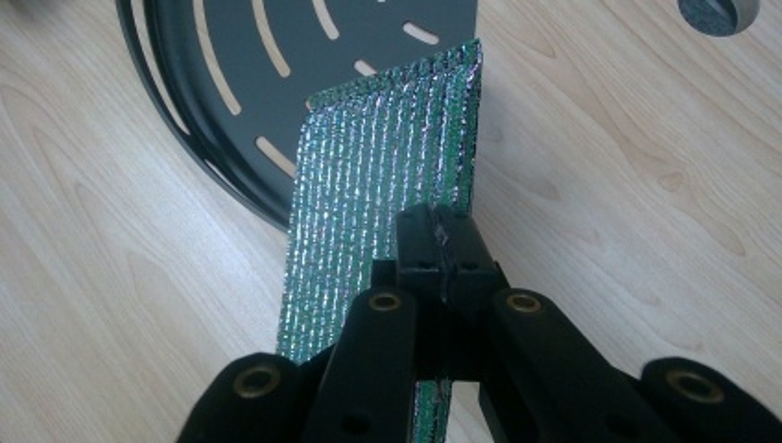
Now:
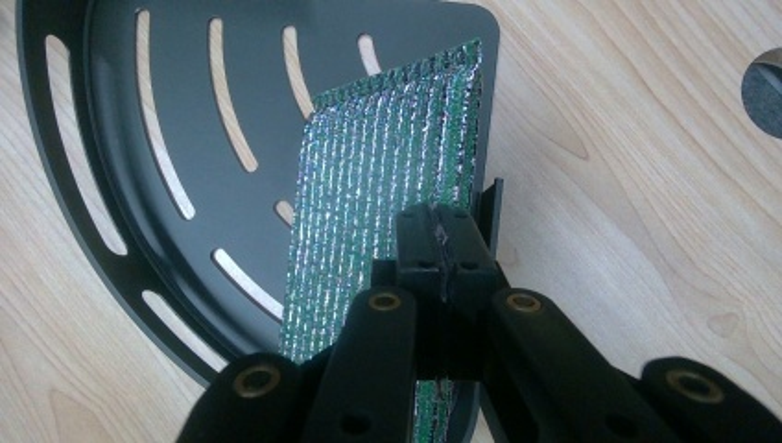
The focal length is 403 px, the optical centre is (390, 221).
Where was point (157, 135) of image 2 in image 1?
[210, 52]
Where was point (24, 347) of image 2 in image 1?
[108, 220]
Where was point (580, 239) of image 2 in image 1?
[552, 119]
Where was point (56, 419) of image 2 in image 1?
[133, 276]
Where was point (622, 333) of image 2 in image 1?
[590, 191]
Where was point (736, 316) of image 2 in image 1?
[682, 175]
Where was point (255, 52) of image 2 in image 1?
out of view
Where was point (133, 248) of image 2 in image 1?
[193, 134]
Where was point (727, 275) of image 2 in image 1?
[673, 143]
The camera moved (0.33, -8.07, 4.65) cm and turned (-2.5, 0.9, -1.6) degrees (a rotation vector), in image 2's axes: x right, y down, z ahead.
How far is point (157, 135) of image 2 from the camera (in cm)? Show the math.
Same point in image 1: (210, 52)
Lens distortion: small
With the camera's turn undone = (210, 52) rotated by (2.5, -0.9, 1.6) degrees = (204, 24)
Parallax in y = 24 - 135 = -111 px
Pixels from centre = 24 - 221 = -197 px
Depth = (focal length * move down - pixels from centre * move ahead) / parallax = (403 * (-8.07) - (-197) * 4.65) / (-111) = (-3252.21 - (-916.05)) / (-111) = -2336.16 / (-111) = 21.0 cm
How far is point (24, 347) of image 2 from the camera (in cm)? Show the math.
Same point in image 1: (108, 220)
Lens distortion: small
With the camera's turn undone = (108, 220) rotated by (2.5, -0.9, 1.6) degrees = (98, 194)
Parallax in y = 194 - 347 = -153 px
Pixels from centre = 194 - 221 = -27 px
Depth = (focal length * move down - pixels from centre * move ahead) / parallax = (403 * (-8.07) - (-27) * 4.65) / (-153) = (-3252.21 - (-125.55)) / (-153) = -3126.66 / (-153) = 20.4 cm
